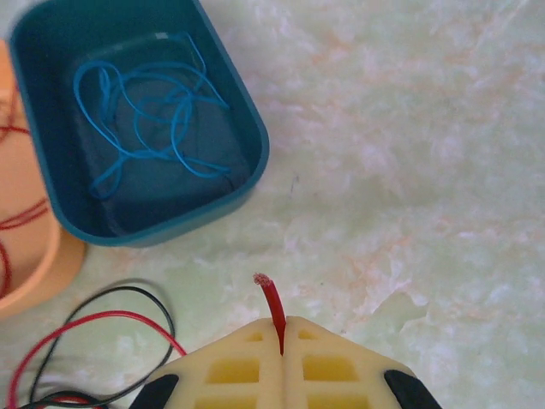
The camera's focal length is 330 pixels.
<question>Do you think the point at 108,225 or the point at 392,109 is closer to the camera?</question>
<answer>point at 108,225</answer>
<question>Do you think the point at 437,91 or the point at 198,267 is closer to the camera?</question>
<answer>point at 198,267</answer>
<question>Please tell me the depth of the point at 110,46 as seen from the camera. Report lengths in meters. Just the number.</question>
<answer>0.346</answer>
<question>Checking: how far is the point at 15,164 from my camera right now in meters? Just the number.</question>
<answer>0.311</answer>
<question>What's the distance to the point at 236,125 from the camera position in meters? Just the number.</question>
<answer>0.310</answer>
